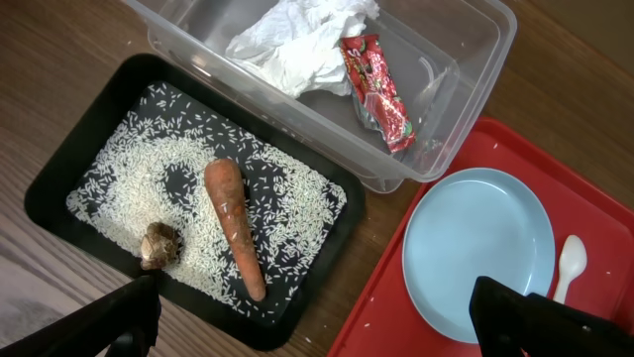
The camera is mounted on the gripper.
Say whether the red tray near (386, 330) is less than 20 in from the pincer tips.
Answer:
yes
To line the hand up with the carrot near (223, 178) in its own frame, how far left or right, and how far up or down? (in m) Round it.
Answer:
0.09 m to the left; 0.06 m down
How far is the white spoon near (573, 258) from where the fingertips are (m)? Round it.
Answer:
around 0.41 m
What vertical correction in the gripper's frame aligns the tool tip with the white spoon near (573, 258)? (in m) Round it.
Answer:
0.17 m down
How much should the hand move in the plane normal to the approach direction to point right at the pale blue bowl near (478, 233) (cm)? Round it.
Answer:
19 cm to the right; 15 cm down
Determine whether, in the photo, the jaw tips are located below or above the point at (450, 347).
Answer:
above
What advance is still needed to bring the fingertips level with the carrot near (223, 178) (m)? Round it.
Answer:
around 0.20 m
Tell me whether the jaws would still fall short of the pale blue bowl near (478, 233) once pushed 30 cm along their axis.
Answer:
no
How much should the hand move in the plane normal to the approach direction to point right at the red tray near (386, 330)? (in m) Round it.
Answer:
0.07 m to the right; 0.23 m down
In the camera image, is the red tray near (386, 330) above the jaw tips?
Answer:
no
